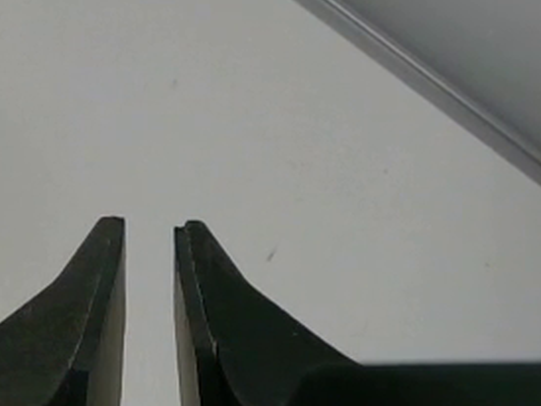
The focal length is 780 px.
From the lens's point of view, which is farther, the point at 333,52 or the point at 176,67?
the point at 333,52

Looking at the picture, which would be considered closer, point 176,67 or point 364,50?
point 176,67

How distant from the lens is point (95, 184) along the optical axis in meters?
0.470

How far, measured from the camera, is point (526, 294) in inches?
24.84

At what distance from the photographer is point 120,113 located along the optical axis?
0.499 metres

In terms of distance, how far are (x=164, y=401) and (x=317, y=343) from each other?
370mm

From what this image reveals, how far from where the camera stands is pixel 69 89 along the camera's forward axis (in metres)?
0.485

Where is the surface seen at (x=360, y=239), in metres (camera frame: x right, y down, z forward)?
(0.062, 0.024, 0.565)

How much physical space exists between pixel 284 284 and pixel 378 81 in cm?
21.2

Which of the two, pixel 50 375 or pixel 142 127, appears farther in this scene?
pixel 142 127

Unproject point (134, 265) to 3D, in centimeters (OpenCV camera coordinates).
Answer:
(-8.2, 3.7, 46.4)

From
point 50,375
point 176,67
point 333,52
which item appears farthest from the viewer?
point 333,52

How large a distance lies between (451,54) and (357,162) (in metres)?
0.180

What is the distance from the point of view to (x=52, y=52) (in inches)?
19.21

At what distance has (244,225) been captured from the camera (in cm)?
51.7

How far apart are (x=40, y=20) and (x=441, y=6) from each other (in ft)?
1.150

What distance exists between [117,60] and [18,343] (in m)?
0.449

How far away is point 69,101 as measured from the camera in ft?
1.580

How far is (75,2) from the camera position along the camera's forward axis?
1.681ft

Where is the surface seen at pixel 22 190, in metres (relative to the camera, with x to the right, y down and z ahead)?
(-0.146, -0.007, 0.443)

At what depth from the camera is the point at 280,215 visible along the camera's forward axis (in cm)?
53.5

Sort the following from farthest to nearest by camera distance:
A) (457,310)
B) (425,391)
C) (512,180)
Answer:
1. (512,180)
2. (457,310)
3. (425,391)

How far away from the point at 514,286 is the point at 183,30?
0.317 m
